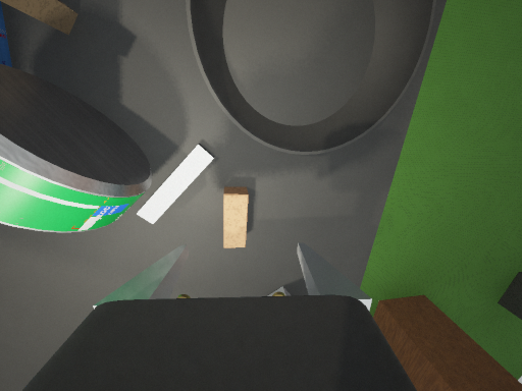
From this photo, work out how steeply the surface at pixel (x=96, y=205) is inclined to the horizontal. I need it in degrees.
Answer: Roughly 49 deg
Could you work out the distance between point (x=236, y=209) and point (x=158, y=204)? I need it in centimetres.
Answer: Roughly 6 cm
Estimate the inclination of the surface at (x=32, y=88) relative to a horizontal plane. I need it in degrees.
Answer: Roughly 90 deg
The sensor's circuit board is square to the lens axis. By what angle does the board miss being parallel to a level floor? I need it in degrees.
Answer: Roughly 24 deg
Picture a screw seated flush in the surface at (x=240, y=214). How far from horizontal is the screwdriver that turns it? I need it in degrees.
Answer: Roughly 90 deg
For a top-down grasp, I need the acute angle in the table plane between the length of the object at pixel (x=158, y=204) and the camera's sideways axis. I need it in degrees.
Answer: Roughly 44 deg
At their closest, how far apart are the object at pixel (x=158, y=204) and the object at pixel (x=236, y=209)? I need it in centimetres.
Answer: Roughly 2 cm
